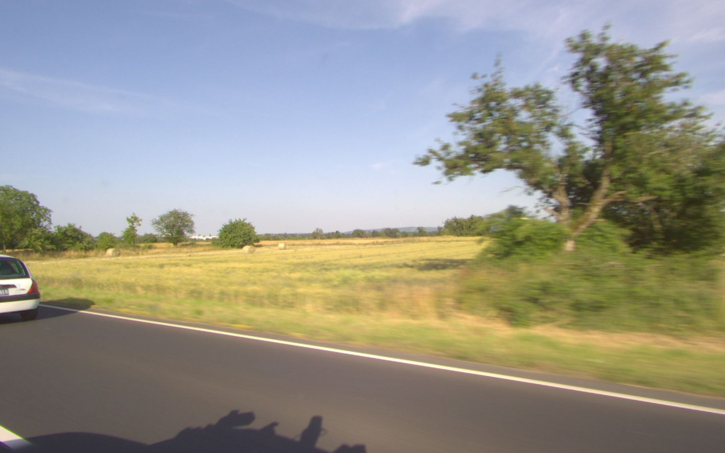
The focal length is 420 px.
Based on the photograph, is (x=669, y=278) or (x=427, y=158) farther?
(x=427, y=158)

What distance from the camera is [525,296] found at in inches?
353

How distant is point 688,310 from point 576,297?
6.38 ft

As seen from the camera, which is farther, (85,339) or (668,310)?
(668,310)

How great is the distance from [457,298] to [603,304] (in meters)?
3.08

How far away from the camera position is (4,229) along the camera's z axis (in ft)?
182

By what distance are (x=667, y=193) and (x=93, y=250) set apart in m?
76.5

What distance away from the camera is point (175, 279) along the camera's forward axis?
17804mm

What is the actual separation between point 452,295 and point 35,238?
67171 millimetres

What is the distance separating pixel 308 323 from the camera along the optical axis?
8.40 m

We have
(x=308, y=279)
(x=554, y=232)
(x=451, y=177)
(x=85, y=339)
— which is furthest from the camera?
(x=308, y=279)

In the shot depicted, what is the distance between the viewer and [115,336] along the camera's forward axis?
6988mm

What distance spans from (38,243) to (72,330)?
208 ft

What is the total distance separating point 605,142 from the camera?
16.1 metres

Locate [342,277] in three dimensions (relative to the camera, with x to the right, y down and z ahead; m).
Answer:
(-0.83, 2.05, 17.43)

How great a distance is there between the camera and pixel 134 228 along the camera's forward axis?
249ft

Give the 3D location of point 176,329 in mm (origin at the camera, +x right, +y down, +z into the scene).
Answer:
(-3455, 1839, 7652)

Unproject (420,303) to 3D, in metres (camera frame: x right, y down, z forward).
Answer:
(1.44, 1.84, 10.26)

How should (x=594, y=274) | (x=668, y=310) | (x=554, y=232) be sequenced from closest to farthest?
(x=668, y=310) < (x=594, y=274) < (x=554, y=232)

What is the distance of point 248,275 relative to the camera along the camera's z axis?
1915 cm

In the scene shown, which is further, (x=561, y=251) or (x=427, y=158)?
(x=427, y=158)

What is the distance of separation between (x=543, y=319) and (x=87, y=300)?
1172cm

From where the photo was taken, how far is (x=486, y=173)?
15.3m
